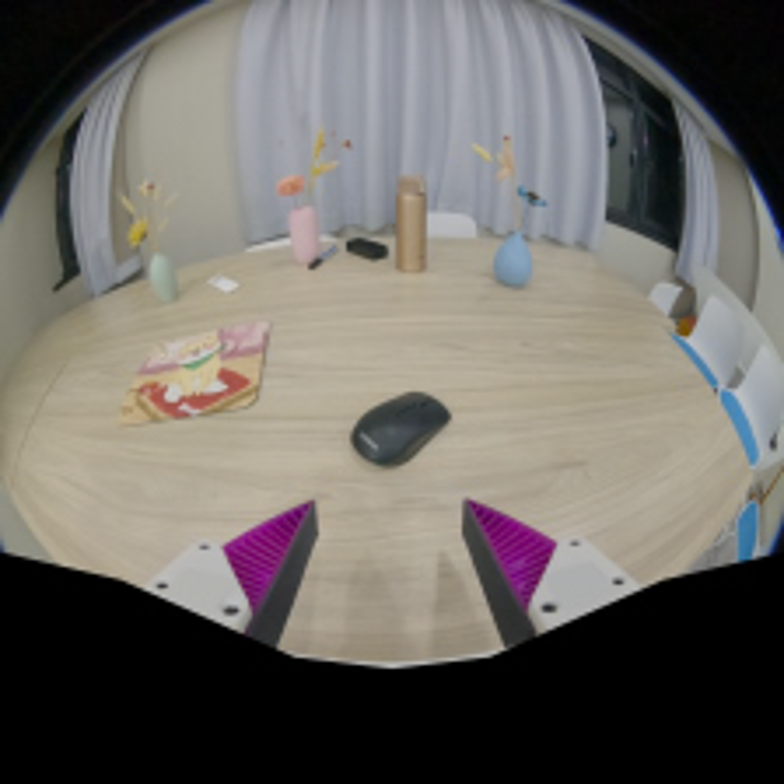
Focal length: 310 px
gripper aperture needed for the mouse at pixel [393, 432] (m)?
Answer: Approximately 0.055 meters.
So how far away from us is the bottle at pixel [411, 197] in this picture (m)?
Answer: Approximately 0.518 meters.
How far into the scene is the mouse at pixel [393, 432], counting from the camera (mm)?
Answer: Approximately 288 millimeters.
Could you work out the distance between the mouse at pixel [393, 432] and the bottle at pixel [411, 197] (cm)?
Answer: Approximately 48.0 centimeters.
